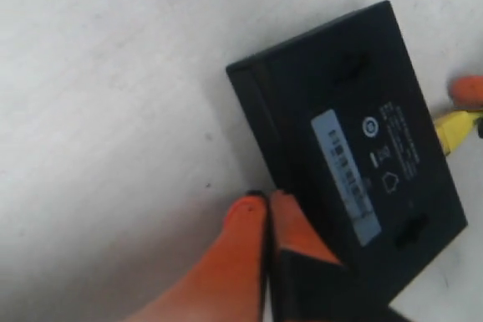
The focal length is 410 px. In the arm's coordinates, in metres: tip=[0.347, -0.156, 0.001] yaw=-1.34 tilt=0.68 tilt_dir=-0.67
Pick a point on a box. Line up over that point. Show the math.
Box: pixel (350, 121)
Spot straight below the gripper: (250, 213)
Error right in the picture ≈ 0.018 m
Error up in the picture ≈ 0.029 m
Picture right, in the arm's axes = (cos(yaw), sin(yaw)) = (cos(-1.34), sin(-1.34)) = (0.229, -0.973)
Picture up, in the arm's axes = (-sin(yaw), cos(yaw)) = (0.973, 0.229)
Move = error right * picture right + error up * picture up = 0.018 * (0.229, -0.973) + 0.029 * (0.973, 0.229) = (0.032, -0.011) m
Target = tip + move = (0.347, -0.156) + (0.032, -0.011) = (0.379, -0.167) m
Length of the move = sqrt(0.032^2 + (-0.011)^2) = 0.034 m
Lined up already (within 0.02 m)? 0.034 >= 0.02, so no
